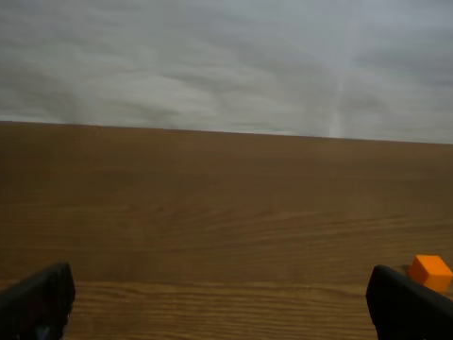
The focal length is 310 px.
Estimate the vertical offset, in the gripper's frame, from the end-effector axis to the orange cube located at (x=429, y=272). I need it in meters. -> Down by 0.152 m.
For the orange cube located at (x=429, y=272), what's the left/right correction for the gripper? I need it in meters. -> Right by 0.202 m.
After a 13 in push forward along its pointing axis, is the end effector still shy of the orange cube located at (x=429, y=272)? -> No.
